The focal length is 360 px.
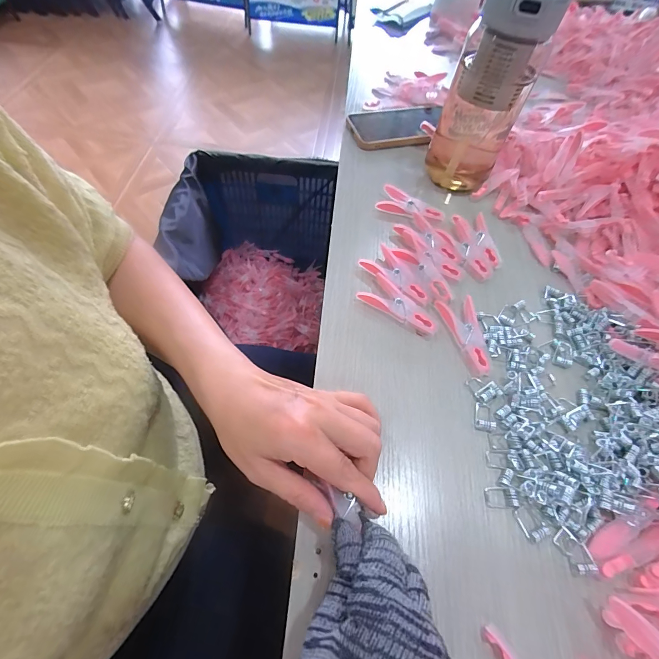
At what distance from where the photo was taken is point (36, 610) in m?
0.172

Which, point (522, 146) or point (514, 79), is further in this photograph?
point (522, 146)

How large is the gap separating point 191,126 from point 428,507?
2068mm

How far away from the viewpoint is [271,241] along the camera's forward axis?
1301 millimetres

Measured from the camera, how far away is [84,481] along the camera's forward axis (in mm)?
201

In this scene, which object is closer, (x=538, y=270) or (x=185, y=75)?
(x=538, y=270)

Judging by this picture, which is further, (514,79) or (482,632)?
(514,79)

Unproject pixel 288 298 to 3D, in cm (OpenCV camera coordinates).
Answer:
(-12.4, -9.5, 108.9)

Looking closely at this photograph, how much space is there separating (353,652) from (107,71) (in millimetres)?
2648

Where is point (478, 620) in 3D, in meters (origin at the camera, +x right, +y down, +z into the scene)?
(0.093, 0.181, 0.222)

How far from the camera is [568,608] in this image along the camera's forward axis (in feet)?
0.748

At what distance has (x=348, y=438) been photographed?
0.236 m

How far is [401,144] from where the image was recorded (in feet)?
1.604

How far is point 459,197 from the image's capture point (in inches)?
17.44

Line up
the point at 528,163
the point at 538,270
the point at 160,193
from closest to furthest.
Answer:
the point at 538,270
the point at 528,163
the point at 160,193

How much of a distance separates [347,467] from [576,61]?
0.771 m

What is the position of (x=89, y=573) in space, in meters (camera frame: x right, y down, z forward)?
(-0.136, 0.138, 0.202)

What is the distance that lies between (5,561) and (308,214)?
3.610 ft

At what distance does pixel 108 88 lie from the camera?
1.886 m

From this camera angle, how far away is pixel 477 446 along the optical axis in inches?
11.06

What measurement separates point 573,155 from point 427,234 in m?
0.203

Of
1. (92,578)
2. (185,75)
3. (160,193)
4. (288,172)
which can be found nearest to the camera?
(92,578)

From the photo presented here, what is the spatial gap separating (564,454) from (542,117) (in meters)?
0.494
